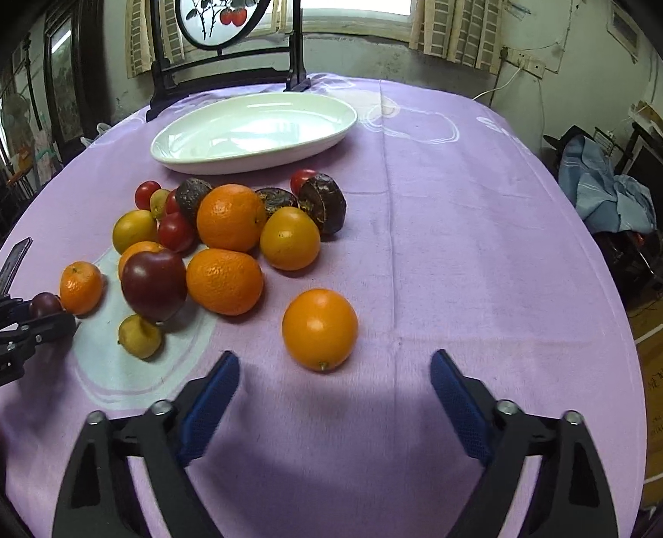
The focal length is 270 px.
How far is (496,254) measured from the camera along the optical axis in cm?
18.1

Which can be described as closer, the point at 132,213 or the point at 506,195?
the point at 132,213

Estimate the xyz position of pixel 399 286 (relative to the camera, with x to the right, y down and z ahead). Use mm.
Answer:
(43, 11, 164)

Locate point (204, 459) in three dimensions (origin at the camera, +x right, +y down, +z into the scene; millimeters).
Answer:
(-64, 93, 94)

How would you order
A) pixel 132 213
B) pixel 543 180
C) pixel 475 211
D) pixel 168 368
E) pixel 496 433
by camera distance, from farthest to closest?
pixel 543 180 > pixel 475 211 > pixel 132 213 > pixel 168 368 > pixel 496 433

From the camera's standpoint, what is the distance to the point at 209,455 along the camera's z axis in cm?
9.6

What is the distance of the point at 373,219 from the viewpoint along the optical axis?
0.20m

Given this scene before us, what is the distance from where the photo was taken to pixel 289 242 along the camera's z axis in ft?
0.49

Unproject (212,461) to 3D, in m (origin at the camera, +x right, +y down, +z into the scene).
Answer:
(-0.059, 0.093, 0.094)

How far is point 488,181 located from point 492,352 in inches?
8.13

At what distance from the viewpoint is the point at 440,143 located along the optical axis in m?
0.30

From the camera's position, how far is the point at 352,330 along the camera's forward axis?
0.382 ft

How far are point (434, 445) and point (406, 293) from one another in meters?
0.09

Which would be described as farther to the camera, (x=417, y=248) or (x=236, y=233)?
(x=417, y=248)

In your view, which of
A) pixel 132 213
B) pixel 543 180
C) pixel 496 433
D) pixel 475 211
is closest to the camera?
pixel 496 433

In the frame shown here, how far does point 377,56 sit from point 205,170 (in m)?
1.02

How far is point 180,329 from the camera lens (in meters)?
0.14

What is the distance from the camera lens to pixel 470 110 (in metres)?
0.41

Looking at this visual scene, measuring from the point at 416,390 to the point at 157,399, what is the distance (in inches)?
5.61

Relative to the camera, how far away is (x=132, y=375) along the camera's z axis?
0.12 m

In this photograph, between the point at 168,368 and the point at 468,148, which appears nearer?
the point at 168,368

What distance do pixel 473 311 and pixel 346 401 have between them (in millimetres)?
96

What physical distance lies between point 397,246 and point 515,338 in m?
0.10
